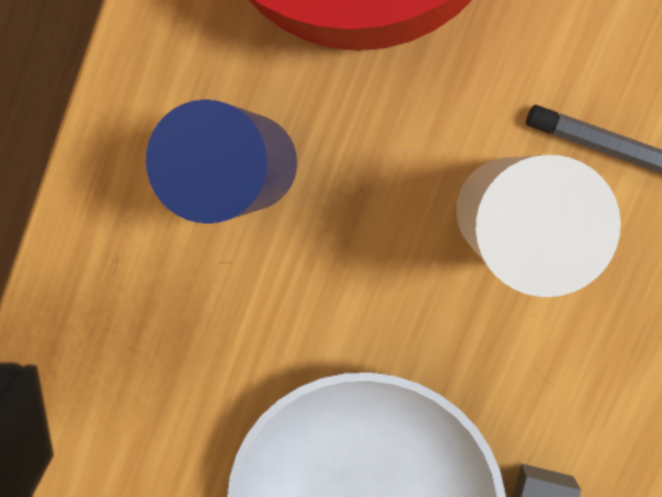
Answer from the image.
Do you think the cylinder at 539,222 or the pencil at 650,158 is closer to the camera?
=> The cylinder
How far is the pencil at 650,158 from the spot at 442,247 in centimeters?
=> 8.1 cm
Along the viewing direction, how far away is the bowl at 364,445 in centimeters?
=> 30.5 cm
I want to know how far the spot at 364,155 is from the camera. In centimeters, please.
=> 29.8 cm
